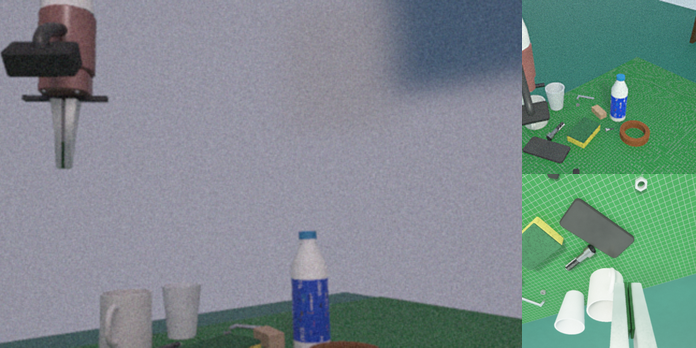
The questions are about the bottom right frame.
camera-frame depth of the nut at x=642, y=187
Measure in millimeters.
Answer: 342 mm
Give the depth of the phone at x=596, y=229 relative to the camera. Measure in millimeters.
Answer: 396 mm
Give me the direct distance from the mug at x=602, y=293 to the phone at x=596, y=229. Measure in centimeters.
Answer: 13.7 cm
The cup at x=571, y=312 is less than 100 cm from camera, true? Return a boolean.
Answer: true
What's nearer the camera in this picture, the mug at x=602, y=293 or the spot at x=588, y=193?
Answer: the spot at x=588, y=193
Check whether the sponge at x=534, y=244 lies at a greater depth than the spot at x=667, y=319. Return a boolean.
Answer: false
